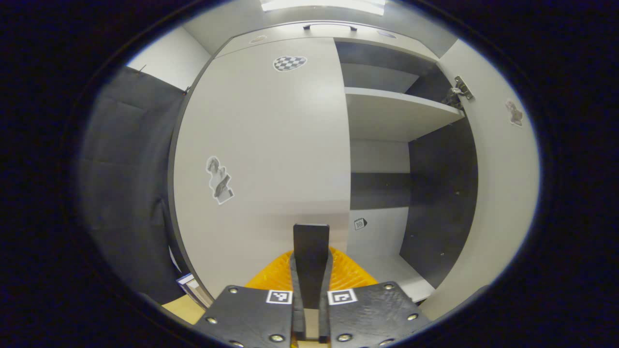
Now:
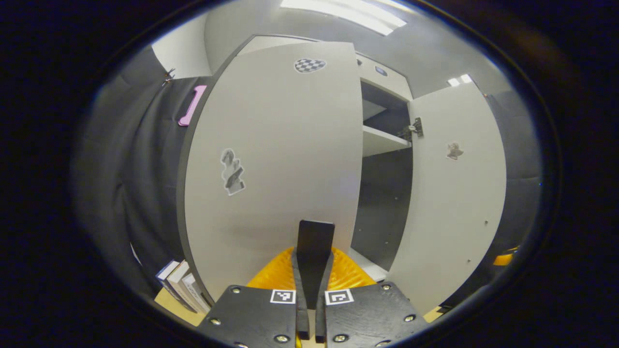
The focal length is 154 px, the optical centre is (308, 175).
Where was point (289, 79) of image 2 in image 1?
[266, 79]
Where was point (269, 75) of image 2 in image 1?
[247, 82]
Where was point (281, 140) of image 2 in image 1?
[262, 143]
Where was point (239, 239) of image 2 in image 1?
[236, 241]
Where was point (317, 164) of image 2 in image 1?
[302, 162]
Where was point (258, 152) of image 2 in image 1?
[243, 159]
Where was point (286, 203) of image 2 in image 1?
[273, 207]
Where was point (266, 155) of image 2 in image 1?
[249, 161]
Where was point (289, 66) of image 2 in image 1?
[266, 67]
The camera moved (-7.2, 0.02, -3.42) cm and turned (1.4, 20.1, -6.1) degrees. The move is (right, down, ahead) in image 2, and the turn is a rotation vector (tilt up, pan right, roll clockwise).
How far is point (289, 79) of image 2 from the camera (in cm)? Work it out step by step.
In image 1: (266, 79)
Lens distortion: too large to triangulate
Depth by eye ~ 18.4 cm
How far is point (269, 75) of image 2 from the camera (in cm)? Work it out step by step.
In image 1: (247, 82)
Lens distortion: too large to triangulate
Depth by eye ~ 17.6 cm
